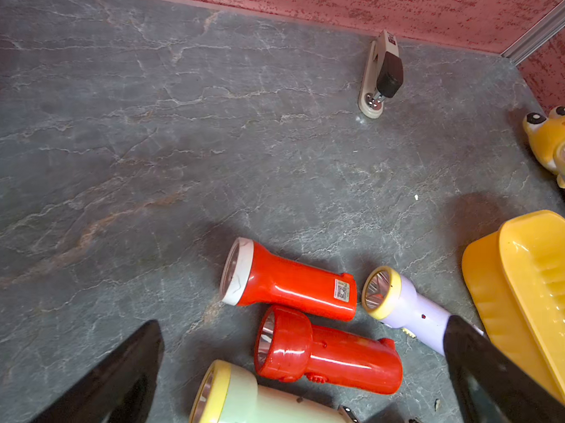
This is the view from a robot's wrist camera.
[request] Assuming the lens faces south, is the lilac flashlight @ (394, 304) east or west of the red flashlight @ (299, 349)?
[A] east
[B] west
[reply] B
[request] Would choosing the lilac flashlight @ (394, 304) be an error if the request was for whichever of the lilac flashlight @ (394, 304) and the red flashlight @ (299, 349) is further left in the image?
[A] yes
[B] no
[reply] A
